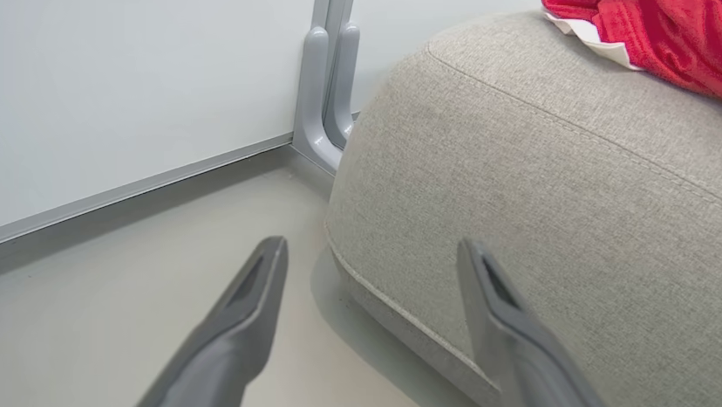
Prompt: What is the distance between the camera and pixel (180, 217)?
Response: ~0.575m

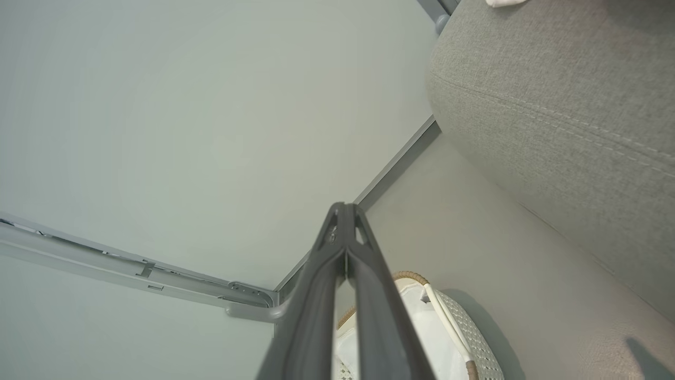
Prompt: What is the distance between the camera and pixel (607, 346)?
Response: ~0.313m

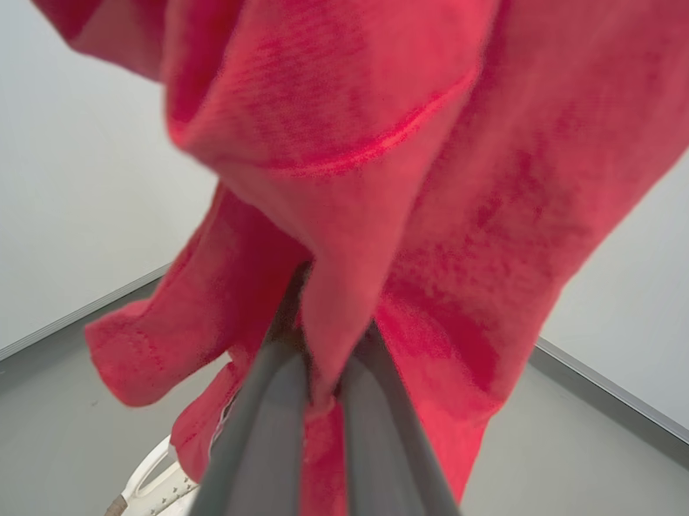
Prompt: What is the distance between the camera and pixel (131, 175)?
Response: ~0.505m

